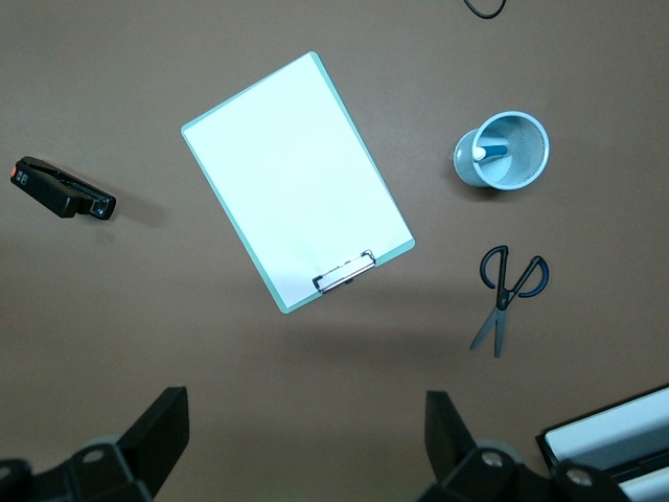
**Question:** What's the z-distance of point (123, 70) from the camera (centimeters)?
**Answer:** around 57.4 cm

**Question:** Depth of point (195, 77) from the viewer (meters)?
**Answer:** around 0.570 m

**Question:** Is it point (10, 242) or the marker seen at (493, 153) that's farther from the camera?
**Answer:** point (10, 242)

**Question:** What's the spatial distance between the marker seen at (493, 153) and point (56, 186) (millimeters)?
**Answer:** around 558 mm

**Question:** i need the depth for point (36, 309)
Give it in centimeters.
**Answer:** around 62.2 cm

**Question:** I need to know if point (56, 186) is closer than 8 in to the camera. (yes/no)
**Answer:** no

